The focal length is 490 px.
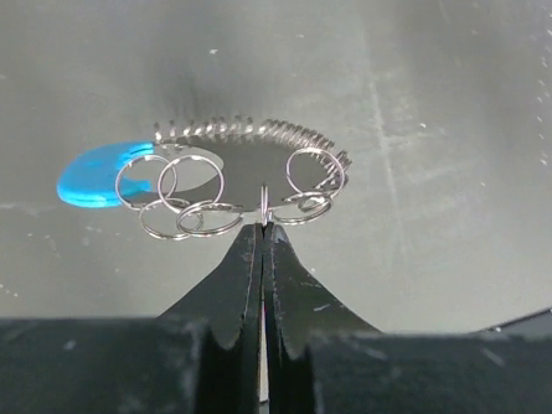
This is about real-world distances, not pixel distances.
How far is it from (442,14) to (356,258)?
0.198 meters

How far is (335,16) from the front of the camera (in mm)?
340

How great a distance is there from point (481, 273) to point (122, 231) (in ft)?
0.974

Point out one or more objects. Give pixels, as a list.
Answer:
- keyring (230, 125)
- blue key (99, 177)

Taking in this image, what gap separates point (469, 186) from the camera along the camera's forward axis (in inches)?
15.52

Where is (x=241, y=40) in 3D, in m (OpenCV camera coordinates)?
(-0.025, -0.118, 0.335)

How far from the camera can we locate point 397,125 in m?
0.370

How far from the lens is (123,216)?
0.355m

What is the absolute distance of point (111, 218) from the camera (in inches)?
13.96

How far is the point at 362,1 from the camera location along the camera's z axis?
1.118 feet

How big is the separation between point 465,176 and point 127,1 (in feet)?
0.943

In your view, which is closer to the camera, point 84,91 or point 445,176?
point 84,91

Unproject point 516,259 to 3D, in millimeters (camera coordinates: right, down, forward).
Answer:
(204, 44, 420)

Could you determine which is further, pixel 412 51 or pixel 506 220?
pixel 506 220

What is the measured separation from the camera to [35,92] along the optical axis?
1.056 feet

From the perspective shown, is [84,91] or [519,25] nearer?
[84,91]

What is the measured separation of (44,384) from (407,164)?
371 mm

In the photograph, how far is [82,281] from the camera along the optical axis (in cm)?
36.5
